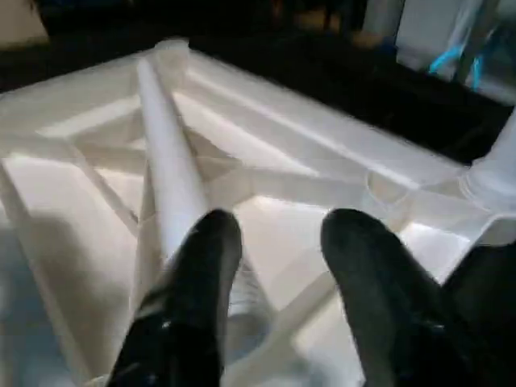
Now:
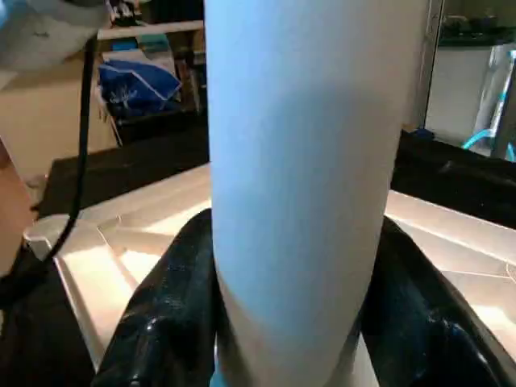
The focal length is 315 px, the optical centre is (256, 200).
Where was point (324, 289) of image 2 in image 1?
out of view
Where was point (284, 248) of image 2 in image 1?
out of view
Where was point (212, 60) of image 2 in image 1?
out of view
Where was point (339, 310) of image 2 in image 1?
out of view
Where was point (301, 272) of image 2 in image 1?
out of view
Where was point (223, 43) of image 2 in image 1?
out of view
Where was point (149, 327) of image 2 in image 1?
on the gripper
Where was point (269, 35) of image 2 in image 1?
out of view
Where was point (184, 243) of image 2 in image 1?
on the gripper
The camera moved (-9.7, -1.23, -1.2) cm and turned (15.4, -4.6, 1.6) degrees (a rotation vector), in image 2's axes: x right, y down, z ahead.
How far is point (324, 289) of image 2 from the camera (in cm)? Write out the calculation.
Same point in image 1: out of view, so can't triangulate
Depth ≈ 6.9 cm
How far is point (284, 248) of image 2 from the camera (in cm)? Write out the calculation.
Same point in image 1: out of view, so can't triangulate
Depth ≈ 6.4 cm
